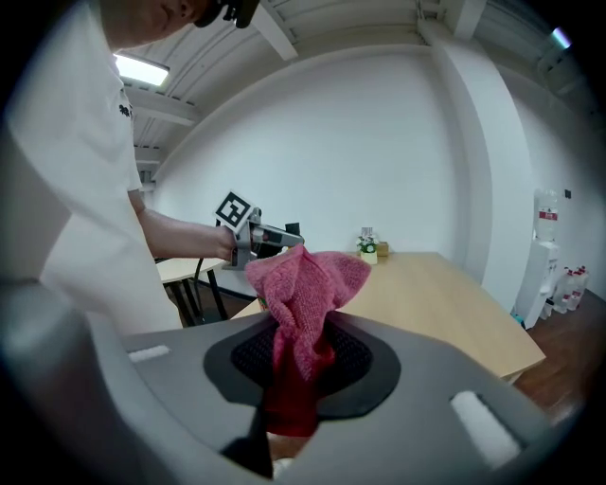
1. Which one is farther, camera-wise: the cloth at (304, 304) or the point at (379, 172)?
That's the point at (379, 172).
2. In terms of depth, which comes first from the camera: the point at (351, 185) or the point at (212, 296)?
The point at (351, 185) is closer.
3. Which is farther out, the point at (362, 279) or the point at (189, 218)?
The point at (189, 218).
